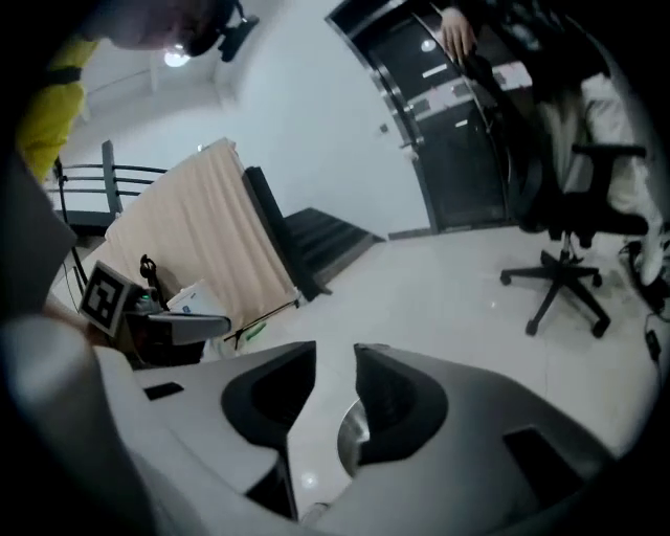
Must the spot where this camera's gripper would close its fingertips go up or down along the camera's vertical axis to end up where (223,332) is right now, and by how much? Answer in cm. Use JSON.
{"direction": "down", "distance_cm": 3.1}

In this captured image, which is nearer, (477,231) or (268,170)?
(477,231)

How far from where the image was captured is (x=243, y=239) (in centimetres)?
125.9

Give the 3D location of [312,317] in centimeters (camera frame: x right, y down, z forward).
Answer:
(-18.7, 40.2, 119.6)

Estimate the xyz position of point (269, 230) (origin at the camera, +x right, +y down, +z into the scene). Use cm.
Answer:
(-55.1, -29.4, 123.1)

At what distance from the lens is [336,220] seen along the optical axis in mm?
2417

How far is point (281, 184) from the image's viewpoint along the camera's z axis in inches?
110.09

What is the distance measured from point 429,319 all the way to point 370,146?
1832mm

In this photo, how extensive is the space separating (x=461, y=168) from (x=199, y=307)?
2.52 meters

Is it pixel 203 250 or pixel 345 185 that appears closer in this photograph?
pixel 203 250

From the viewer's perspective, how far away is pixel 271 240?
128.8 cm

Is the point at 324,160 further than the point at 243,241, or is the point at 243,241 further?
the point at 324,160

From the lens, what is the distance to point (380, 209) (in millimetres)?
1865

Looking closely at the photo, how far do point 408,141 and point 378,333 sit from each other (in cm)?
165.2

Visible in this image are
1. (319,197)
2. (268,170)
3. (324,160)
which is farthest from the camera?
(268,170)

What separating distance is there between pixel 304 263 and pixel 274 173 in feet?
8.06

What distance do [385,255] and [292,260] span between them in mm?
968

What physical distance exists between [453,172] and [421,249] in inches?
34.83

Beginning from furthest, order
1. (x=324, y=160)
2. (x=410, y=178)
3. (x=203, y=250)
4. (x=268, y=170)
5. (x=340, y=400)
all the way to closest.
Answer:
1. (x=268, y=170)
2. (x=324, y=160)
3. (x=410, y=178)
4. (x=203, y=250)
5. (x=340, y=400)

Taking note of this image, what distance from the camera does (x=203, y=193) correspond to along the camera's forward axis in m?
1.08

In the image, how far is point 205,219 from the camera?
1.13m

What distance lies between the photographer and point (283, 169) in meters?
2.56

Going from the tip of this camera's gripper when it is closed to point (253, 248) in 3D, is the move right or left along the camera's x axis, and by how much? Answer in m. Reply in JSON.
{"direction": "left", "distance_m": 0.721}

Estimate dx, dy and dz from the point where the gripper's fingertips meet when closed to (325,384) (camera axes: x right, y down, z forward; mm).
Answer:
(-47, 505, 537)

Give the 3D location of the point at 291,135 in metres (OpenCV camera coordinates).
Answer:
(-0.721, -2.105, 2.064)

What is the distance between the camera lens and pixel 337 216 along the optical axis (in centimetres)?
237.8

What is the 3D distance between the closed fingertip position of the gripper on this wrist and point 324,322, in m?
1.04
